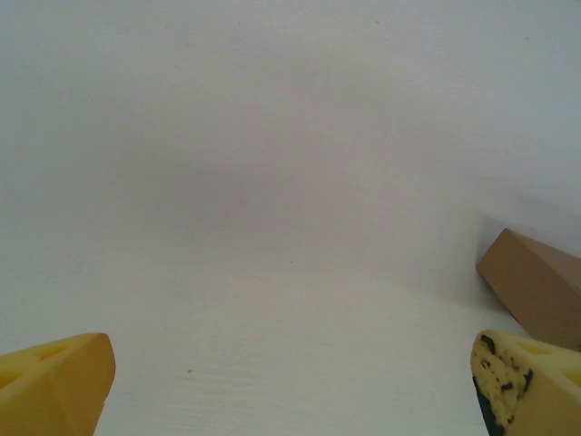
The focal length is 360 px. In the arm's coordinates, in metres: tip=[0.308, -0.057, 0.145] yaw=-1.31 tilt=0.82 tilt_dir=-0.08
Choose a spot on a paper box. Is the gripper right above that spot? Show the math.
Paper box: at (537, 283)
Spot straight below the gripper: (219, 338)
Offset right in the picture ~ 0.193 m
Offset up in the picture ~ 0.034 m
Picture right, in the arm's axes = (cos(yaw), sin(yaw)) = (cos(-1.31), sin(-1.31)) = (0.258, -0.966)
Picture up, in the arm's axes = (-sin(yaw), cos(yaw)) = (0.966, 0.258)
Move = offset right * picture right + offset up * picture up = 0.193 * (0.258, -0.966) + 0.034 * (0.966, 0.258) = (0.083, -0.178) m
Target = tip + move = (0.308, -0.057) + (0.083, -0.178) = (0.391, -0.235) m
Distance to move = sqrt(0.083**2 + (-0.178)**2) = 0.196 m
Lined up (within 0.02 m)? 0.196 >= 0.02, so no
